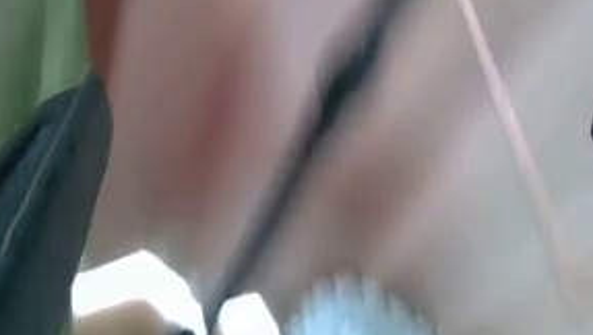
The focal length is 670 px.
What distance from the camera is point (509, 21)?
67.6cm

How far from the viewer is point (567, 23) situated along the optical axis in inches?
26.36

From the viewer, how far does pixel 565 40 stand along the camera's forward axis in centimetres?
68.8

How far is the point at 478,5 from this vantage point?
0.662 meters
